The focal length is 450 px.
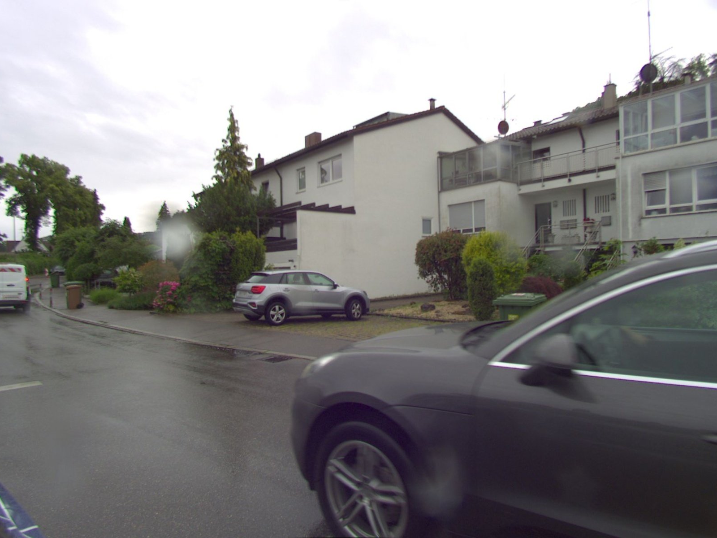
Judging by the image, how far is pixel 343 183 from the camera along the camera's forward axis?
21.0 metres

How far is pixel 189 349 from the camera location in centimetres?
1517

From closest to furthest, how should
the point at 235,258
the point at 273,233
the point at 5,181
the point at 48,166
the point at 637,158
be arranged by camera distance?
the point at 235,258
the point at 637,158
the point at 273,233
the point at 5,181
the point at 48,166

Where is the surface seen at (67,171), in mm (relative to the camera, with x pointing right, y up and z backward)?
(-51827, 16841, -78118)

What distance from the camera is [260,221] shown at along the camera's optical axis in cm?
2246

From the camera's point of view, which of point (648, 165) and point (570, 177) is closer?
point (648, 165)

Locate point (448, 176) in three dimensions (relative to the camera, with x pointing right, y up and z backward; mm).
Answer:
(4928, 4922, -24731)

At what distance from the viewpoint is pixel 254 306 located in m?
11.6

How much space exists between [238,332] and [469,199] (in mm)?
15460

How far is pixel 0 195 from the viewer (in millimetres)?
63380

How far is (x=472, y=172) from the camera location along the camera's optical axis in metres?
22.6

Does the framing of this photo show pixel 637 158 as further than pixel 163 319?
Yes

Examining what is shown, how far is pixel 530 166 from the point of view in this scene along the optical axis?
21.9 metres

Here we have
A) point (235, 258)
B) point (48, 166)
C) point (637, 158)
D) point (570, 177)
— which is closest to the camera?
point (235, 258)

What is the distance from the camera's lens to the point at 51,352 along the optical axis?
27.5 ft

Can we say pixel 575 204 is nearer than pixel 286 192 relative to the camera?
Yes

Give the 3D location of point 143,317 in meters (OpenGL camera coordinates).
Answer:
(-6.99, -1.51, -14.33)

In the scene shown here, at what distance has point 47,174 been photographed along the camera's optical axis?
78.4 metres

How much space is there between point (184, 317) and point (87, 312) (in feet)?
17.1

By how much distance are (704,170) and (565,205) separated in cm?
664

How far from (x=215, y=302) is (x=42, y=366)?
8.64 m

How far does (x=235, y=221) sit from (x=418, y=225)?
9.20 meters

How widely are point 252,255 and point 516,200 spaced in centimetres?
1342
